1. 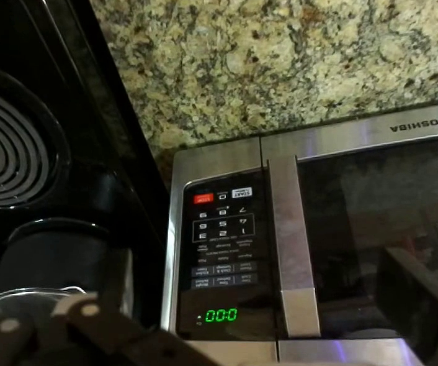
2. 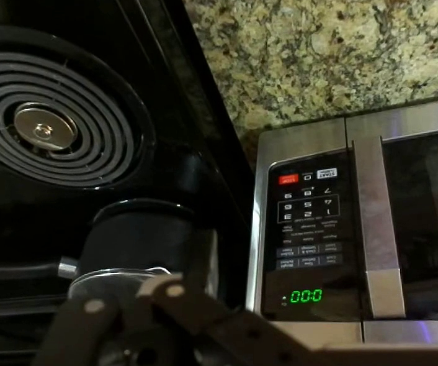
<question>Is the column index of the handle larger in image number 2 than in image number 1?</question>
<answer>Yes</answer>
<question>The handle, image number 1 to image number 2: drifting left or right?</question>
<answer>Right</answer>
